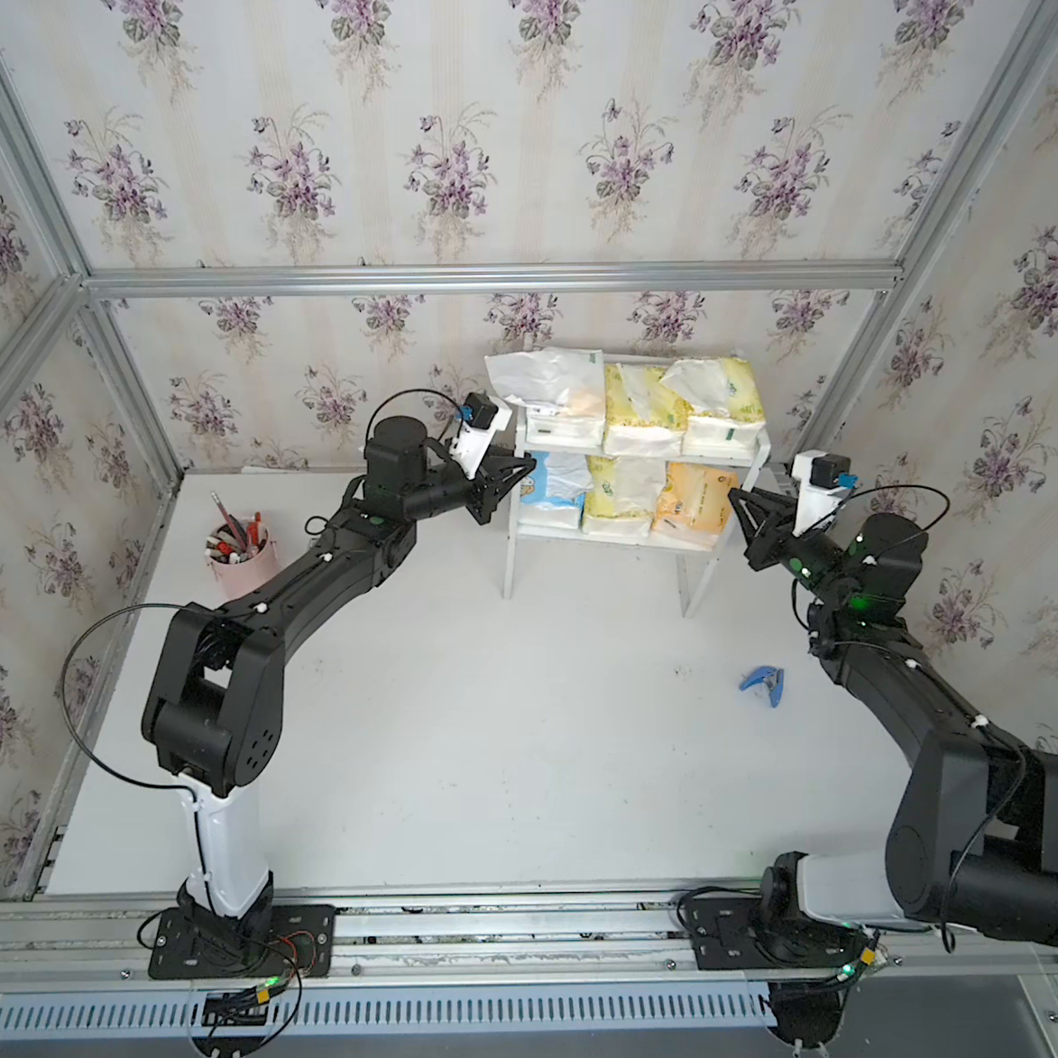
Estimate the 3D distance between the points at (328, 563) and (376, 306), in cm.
56.0
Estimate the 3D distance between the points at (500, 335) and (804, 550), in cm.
57.7
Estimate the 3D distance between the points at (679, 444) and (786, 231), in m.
0.43
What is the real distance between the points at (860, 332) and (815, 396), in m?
0.13
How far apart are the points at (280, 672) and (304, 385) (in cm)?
72.1
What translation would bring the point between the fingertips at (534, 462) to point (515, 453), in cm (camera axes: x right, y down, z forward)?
-2.5, -0.9, -2.0
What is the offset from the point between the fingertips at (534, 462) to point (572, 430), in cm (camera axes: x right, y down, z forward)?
3.8, -3.1, -5.7
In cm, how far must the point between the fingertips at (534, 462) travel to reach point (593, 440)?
8.3
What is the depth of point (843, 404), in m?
1.13
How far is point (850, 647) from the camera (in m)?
0.63
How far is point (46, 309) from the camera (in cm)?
87.4
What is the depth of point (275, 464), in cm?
124.5
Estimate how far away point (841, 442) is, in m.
1.17
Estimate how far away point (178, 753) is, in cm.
52.0
